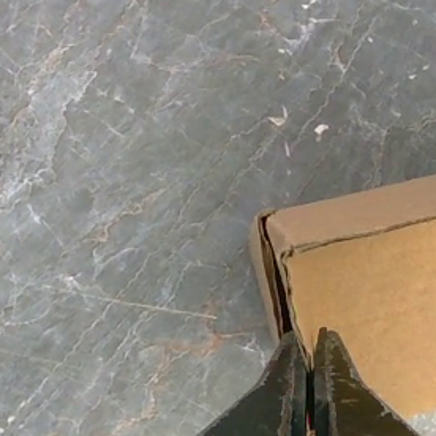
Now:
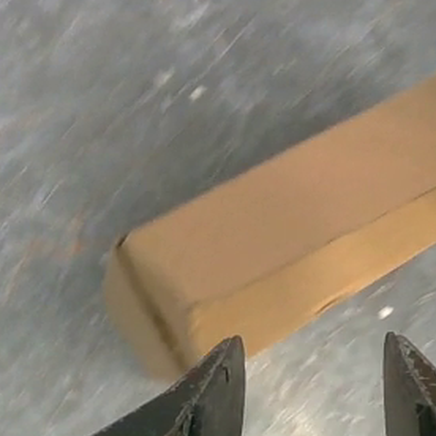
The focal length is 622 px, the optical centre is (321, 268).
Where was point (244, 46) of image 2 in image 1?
[366, 58]
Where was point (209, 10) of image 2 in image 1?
[319, 23]
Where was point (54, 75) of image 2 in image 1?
[159, 144]
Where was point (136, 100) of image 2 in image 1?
[253, 153]
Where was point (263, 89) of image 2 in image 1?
[397, 106]
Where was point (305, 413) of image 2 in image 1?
out of view
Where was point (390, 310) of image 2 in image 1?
out of view
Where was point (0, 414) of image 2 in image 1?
out of view
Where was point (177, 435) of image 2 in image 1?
on the gripper
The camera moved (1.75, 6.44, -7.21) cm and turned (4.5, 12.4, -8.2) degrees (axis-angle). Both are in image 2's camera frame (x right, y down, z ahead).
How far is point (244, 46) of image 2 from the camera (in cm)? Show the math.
In image 1: (366, 58)
Lens distortion: small
With the camera's turn undone = (366, 58) rotated by (-4.5, -12.4, 8.2) degrees = (257, 109)
Disparity in y = 109 - 46 = 63 px
Pixels from centre = 109 - 268 = -159 px
Depth = (focal length * move down - pixels from centre * move ahead) / disparity = (622 * 6.44 - (-159) * (-7.21)) / 63 = (4005.68 - 1146.39) / 63 = 2859.29 / 63 = 45.4 cm
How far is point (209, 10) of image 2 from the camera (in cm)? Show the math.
In image 1: (319, 23)
Lens distortion: small
With the camera's turn undone = (319, 23) rotated by (-4.5, -12.4, 8.2) degrees = (216, 67)
Disparity in y = 67 - 10 = 57 px
Pixels from centre = 67 - 268 = -201 px
Depth = (focal length * move down - pixels from centre * move ahead) / disparity = (622 * 6.44 - (-201) * (-7.21)) / 57 = (4005.68 - 1449.21) / 57 = 2556.47 / 57 = 44.9 cm
